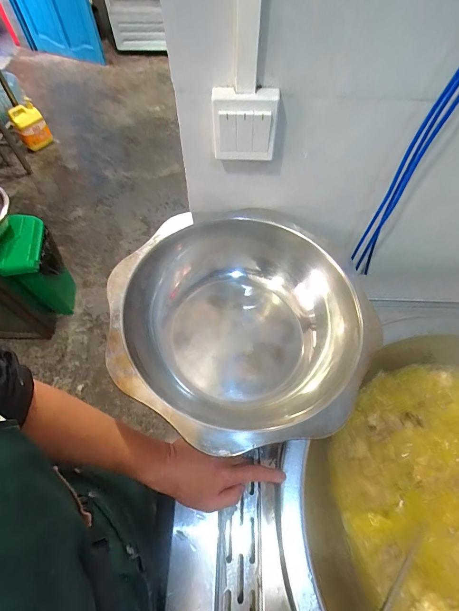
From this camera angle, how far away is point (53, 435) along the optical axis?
34.4 cm

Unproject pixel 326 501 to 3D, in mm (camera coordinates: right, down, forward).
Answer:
(157, 318, 502)

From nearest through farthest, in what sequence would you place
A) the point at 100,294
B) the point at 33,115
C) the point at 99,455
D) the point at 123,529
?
1. the point at 123,529
2. the point at 99,455
3. the point at 100,294
4. the point at 33,115

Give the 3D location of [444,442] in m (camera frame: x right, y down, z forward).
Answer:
(0.345, 0.220, 0.497)

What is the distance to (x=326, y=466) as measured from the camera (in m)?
0.516

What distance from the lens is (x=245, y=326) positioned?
0.563 m

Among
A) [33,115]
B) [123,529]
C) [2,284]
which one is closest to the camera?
[123,529]

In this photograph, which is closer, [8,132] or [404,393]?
[404,393]

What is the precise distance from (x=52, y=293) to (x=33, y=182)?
1095 millimetres

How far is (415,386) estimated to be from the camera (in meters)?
0.539

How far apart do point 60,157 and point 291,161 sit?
2203mm

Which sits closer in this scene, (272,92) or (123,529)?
(123,529)

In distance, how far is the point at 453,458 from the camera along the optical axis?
48.6 cm

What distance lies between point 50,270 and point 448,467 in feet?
4.594

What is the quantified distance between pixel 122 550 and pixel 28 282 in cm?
126.6

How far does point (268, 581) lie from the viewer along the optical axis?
416 mm

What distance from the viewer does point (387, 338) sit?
52.6cm

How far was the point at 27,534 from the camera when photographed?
0.179 m

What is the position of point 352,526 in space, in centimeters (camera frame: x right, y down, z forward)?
(19.7, 35.5, 49.7)

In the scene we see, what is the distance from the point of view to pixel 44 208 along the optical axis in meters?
2.050

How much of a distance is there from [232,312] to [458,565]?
0.497 m

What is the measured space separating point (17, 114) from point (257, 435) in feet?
8.502

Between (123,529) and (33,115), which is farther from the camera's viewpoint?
(33,115)
